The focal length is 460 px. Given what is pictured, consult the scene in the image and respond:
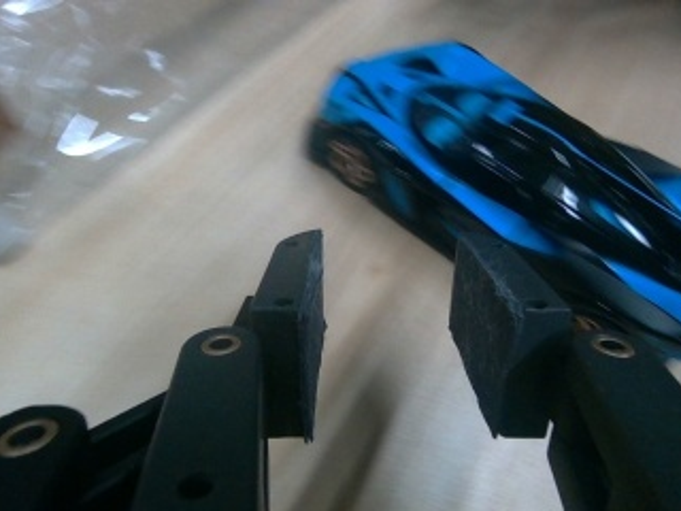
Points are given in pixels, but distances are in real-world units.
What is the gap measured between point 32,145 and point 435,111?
13.9 cm

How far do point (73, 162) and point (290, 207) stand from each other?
3.02 inches

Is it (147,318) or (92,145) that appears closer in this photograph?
(147,318)

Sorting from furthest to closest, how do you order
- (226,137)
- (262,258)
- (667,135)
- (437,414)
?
(667,135)
(226,137)
(262,258)
(437,414)

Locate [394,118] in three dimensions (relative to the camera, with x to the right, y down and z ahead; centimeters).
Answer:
(1.8, -4.5, 15.1)

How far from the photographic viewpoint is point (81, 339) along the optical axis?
0.425 feet

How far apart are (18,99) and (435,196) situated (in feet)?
0.518

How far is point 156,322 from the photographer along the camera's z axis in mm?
133

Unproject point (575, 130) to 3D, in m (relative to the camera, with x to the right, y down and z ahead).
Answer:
(0.070, -0.037, 0.136)

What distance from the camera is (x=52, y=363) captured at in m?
0.125

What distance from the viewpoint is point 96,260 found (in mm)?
142

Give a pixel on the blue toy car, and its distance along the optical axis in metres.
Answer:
(543, 203), 0.131 metres

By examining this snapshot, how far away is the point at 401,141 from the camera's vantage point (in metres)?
0.145

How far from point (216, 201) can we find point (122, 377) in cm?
6.3

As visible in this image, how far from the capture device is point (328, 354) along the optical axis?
133 mm

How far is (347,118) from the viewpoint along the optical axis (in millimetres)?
151

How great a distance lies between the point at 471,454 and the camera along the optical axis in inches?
4.79

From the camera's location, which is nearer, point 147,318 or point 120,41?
point 147,318
